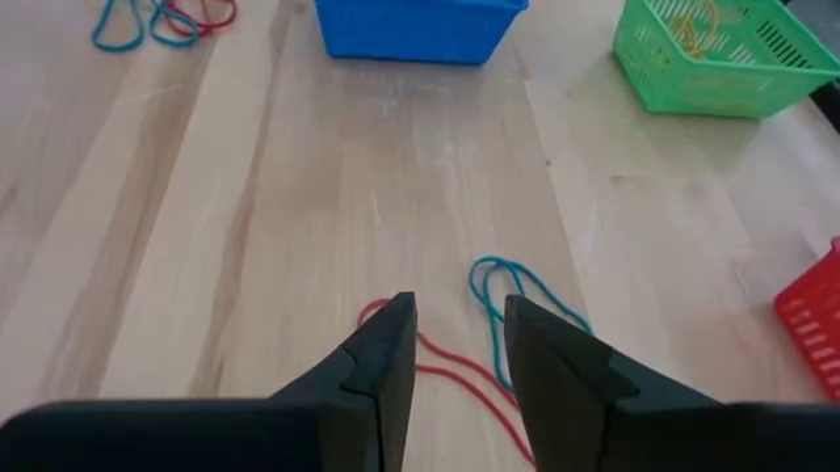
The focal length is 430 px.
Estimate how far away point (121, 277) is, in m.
0.202
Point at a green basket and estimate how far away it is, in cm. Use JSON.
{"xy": [706, 83], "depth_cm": 31.8}
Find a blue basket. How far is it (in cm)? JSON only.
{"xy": [407, 30], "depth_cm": 29.9}
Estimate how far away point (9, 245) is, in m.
0.201
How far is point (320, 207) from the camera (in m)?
0.244
